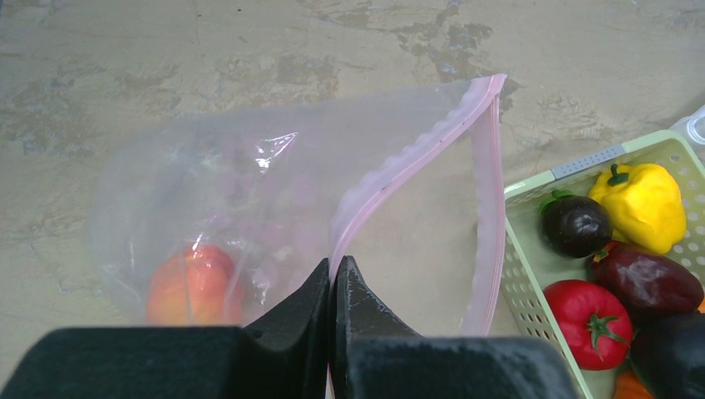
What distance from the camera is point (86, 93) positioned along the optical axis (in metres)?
0.401

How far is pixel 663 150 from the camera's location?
0.356 meters

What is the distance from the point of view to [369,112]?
1.368 feet

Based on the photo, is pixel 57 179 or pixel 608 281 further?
pixel 57 179

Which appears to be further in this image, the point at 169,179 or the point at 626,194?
the point at 169,179

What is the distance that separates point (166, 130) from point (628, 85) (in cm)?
57.1

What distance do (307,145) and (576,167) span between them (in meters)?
0.271

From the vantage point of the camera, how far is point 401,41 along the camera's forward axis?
449 mm

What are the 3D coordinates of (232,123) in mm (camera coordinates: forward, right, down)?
(404, -143, -90)

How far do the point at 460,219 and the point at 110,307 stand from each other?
368 millimetres

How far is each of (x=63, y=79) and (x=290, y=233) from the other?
1.049 ft

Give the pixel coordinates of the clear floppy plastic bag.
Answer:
[250,184]

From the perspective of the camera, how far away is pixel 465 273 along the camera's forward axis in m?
0.378

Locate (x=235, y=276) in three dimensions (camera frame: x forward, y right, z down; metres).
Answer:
(0.345, -0.119, 0.072)

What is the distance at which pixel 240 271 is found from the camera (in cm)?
35.5

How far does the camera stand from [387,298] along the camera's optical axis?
0.366m

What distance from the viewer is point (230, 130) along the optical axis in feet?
1.317

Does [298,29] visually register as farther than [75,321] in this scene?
Yes
